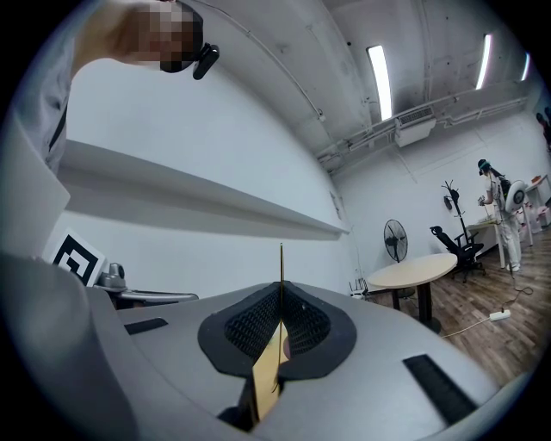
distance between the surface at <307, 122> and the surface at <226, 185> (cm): 198.9
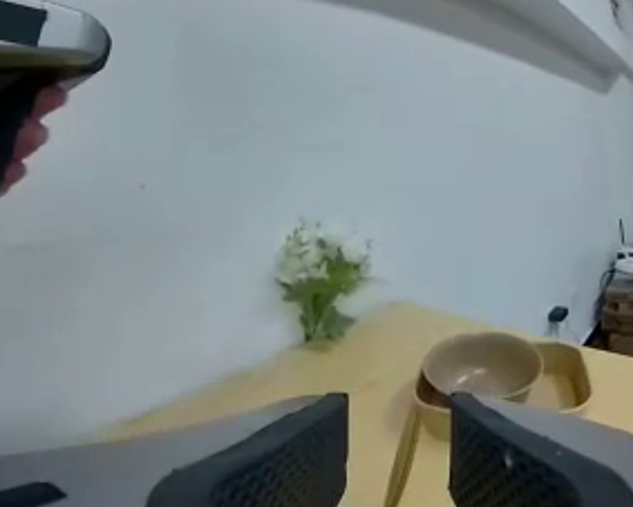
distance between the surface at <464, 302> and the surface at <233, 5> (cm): 77.5
